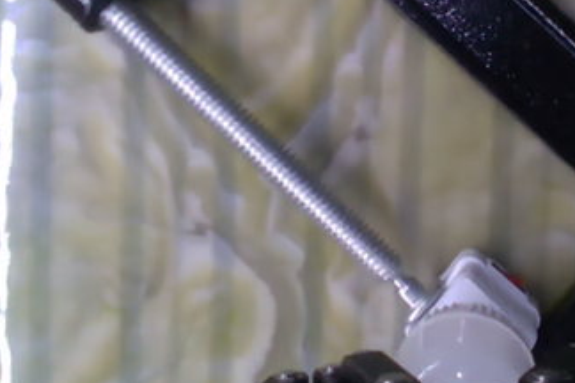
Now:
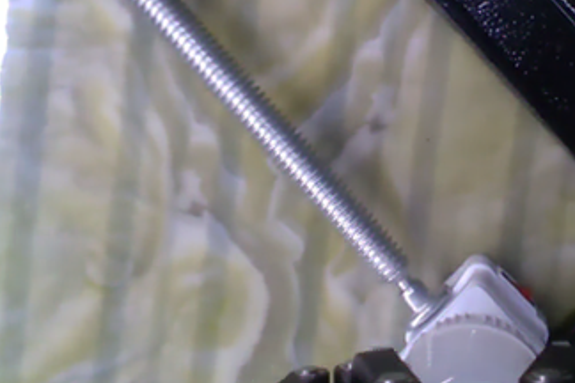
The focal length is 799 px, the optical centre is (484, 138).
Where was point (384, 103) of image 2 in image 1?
[367, 113]
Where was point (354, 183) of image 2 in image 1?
[344, 191]
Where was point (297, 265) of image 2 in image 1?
[299, 273]
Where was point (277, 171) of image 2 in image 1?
[271, 186]
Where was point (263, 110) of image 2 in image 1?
[252, 130]
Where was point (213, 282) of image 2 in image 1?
[222, 296]
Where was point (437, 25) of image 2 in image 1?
[409, 35]
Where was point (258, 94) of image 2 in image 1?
[246, 116]
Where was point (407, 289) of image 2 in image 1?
[402, 287]
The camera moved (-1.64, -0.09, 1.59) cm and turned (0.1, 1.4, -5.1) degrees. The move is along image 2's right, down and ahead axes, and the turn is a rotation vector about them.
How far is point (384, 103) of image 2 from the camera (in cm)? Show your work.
Same point in image 1: (367, 113)
Lens distortion: small
With the camera's turn undone = (367, 113) rotated by (-0.1, -1.4, 5.1) degrees = (350, 103)
Parallax in x = 350 − 384 = -34 px
Pixels from centre = 350 − 484 = -134 px
Depth = (focal length × move right − pixels from centre × move ahead) ÷ parallax = (799 × (-1.64) − (-134) × 1.59) ÷ (-34) = (-1310.36 − (-213.06)) ÷ (-34) = -1097.3 ÷ (-34) = 32.3 cm
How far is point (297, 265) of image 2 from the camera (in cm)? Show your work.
Same point in image 1: (299, 273)
Lens distortion: small
With the camera's turn undone = (299, 273) rotated by (-0.1, -1.4, 5.1) degrees = (267, 257)
Parallax in x = 267 − 297 = -30 px
Pixels from centre = 267 − 484 = -217 px
Depth = (focal length × move right − pixels from centre × move ahead) ÷ parallax = (799 × (-1.64) − (-217) × 1.59) ÷ (-30) = (-1310.36 − (-345.03)) ÷ (-30) = -965.33 ÷ (-30) = 32.2 cm
